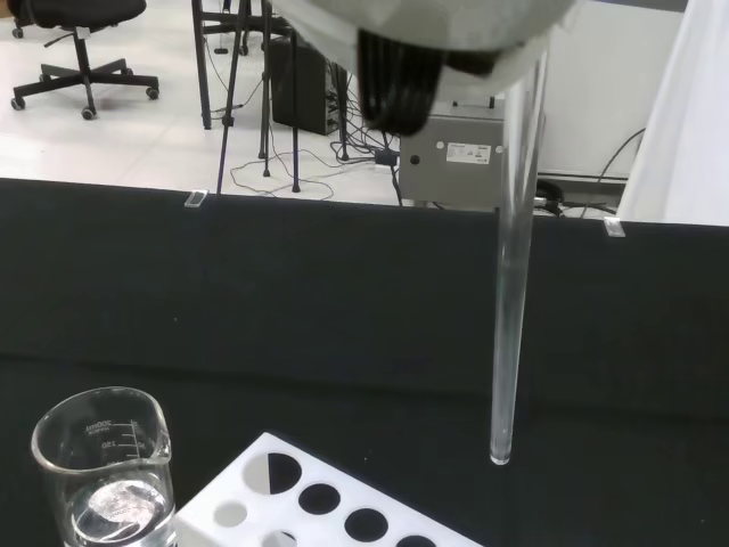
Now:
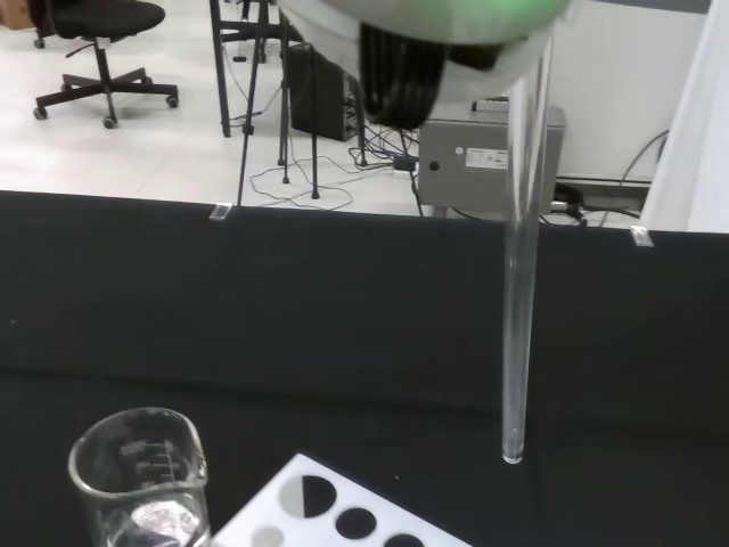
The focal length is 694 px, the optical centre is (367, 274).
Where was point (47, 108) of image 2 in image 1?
[25, 99]
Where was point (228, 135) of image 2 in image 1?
[208, 127]
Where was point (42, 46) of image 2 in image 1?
[21, 35]
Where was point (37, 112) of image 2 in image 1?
[14, 102]
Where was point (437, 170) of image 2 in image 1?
[418, 164]
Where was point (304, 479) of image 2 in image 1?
[270, 456]
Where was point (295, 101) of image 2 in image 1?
[276, 94]
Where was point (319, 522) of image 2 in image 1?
[282, 497]
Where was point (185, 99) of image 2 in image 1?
[165, 91]
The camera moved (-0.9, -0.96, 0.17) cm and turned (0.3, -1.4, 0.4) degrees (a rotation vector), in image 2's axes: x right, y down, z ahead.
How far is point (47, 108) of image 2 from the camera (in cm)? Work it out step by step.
In image 1: (25, 99)
Lens distortion: small
Without the rotation = (25, 99) rotated by (-0.3, 1.4, -0.4) degrees = (45, 107)
Disparity in x = 45 - 47 = -2 px, too small to triangulate
Depth ≈ 335.4 cm
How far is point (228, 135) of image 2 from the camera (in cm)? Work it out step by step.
In image 1: (208, 127)
Lens distortion: small
Without the rotation = (208, 127) rotated by (-0.3, 1.4, -0.4) degrees = (225, 133)
Disparity in x = 225 - 228 = -3 px, too small to triangulate
Depth ≈ 310.7 cm
